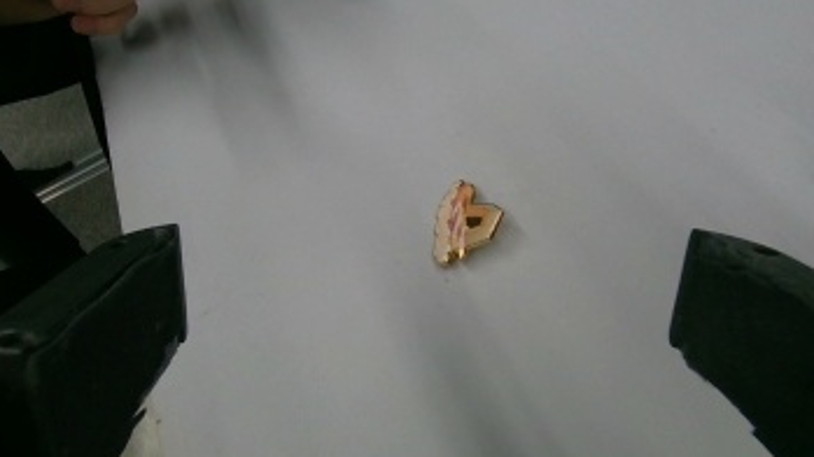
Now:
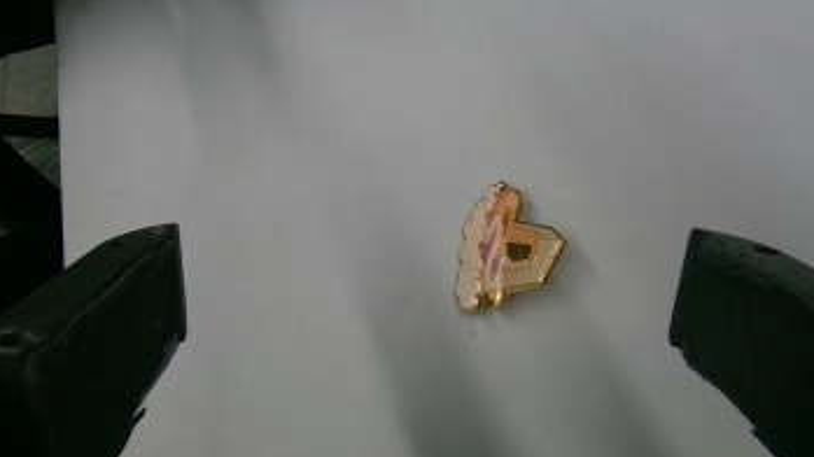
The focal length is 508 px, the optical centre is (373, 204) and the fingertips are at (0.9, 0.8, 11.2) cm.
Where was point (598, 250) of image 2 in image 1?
[526, 221]
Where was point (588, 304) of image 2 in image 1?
[522, 254]
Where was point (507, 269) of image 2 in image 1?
[467, 233]
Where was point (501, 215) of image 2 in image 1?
[462, 201]
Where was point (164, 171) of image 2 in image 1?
[203, 186]
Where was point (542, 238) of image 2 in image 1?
[488, 212]
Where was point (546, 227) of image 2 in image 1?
[491, 204]
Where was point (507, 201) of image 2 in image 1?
[465, 192]
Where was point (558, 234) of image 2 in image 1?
[499, 207]
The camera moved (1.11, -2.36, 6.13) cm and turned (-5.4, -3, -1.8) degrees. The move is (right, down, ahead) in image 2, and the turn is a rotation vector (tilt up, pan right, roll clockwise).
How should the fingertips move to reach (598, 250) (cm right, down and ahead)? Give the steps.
In image 1: (526, 221)
Lens distortion: small
Without the rotation = (526, 221) rotated by (5.4, 3, 1.8) degrees = (556, 178)
Shift in y = 178 - 250 = -72 px
Pixels from centre = 178 - 204 = -26 px
Depth = (focal length * move down - pixels from centre * move ahead) / shift = (508 * (-2.36) - (-26) * 6.13) / (-72) = (-1198.88 - (-159.38)) / (-72) = -1039.5 / (-72) = 14.4 cm
Right of the camera = (x - centre x) * depth / focal length = (598 - 373) * 14.4 / 508 = 6.4 cm
Down from the camera = (y - centre y) * depth / focal length = (250 - 204) * 14.4 / 508 = 1.3 cm
From the fingertips = (right, down, depth) - fingertips = (6.4, 1.3, 14.4) - (0.9, 0.8, 11.2) = (5.5, 0.5, 3.2) cm
If I closed now, would that point be between the fingertips? no
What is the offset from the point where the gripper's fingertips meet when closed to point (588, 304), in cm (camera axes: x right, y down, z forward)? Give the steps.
In image 1: (522, 254)
Lens distortion: small
Without the rotation = (522, 254) rotated by (5.4, 3, 1.8) degrees = (550, 212)
Shift in y = 212 - 304 = -92 px
Pixels from centre = 212 - 204 = 8 px
Depth = (focal length * move down - pixels from centre * move ahead) / shift = (508 * (-2.36) - 8 * 6.13) / (-92) = (-1198.88 - 49.04) / (-92) = -1247.92 / (-92) = 13.6 cm
Right of the camera = (x - centre x) * depth / focal length = (588 - 373) * 13.6 / 508 = 5.8 cm
Down from the camera = (y - centre y) * depth / focal length = (304 - 204) * 13.6 / 508 = 2.7 cm
From the fingertips = (right, down, depth) - fingertips = (5.8, 2.7, 13.6) - (0.9, 0.8, 11.2) = (4.9, 1.9, 2.4) cm
If I closed now, would that point be between the fingertips? no
